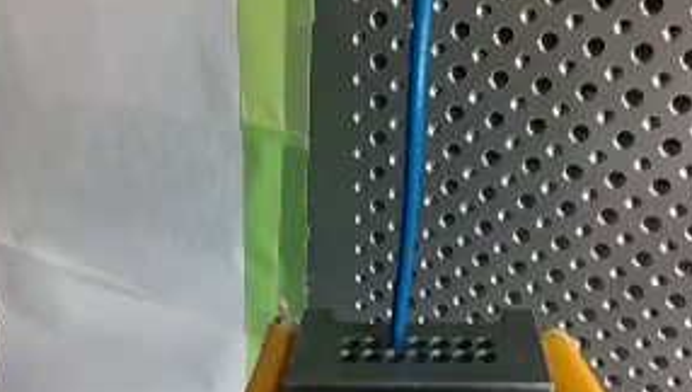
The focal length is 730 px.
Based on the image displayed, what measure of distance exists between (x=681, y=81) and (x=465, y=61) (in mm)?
95

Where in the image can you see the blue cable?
[412,143]

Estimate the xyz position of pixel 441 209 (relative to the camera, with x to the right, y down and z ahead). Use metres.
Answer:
(0.051, 0.007, 0.383)

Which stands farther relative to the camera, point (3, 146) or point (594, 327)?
point (3, 146)

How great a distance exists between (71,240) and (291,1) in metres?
0.28

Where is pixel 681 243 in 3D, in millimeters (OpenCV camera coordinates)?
(161, 22, 338)

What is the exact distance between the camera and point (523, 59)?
1.094 feet

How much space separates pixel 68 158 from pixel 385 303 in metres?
0.23

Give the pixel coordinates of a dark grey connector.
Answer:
(417, 352)

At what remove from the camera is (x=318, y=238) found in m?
0.42

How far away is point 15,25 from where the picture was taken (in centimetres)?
45.3

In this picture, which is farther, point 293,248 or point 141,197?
point 141,197

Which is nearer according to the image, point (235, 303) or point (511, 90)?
point (511, 90)

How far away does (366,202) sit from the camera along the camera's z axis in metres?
0.40

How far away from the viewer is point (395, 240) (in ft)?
1.33

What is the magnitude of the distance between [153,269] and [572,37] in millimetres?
319

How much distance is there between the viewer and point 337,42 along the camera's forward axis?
36.5 centimetres

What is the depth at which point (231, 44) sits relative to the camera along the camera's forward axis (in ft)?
1.28

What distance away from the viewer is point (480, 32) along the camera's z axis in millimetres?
333
